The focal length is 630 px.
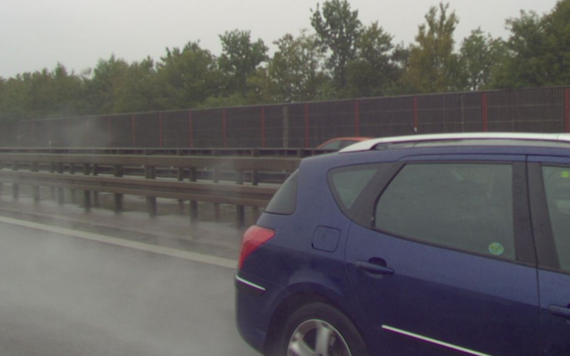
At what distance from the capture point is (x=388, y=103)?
110 feet

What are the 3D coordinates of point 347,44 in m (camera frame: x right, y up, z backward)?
(4.17, 8.65, -41.31)

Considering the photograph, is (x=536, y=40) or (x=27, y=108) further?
(x=27, y=108)

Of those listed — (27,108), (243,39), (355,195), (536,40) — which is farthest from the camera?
(27,108)

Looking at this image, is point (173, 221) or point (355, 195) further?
point (173, 221)

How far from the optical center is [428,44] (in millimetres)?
34485

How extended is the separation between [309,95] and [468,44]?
1416cm

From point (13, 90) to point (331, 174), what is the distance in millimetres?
75152

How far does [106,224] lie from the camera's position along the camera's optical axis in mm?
11870

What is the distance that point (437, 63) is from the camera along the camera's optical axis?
35.2 metres

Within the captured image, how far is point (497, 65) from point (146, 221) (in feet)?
92.0

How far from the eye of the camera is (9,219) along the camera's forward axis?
41.2 ft

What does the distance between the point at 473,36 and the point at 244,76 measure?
67.6 ft

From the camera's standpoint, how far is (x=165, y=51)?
5642cm

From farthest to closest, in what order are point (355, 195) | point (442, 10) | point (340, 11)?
point (340, 11) > point (442, 10) > point (355, 195)

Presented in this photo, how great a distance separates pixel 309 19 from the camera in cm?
4083

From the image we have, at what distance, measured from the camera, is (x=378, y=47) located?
3876 centimetres

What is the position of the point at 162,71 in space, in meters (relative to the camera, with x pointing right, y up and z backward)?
(-9.67, 8.29, -50.97)

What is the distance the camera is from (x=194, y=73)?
50.6 m

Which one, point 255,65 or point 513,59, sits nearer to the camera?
point 513,59

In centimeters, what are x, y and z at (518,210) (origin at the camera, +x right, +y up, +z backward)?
(149, -21, -394)

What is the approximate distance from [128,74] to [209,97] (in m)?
9.27

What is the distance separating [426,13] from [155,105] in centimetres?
2515
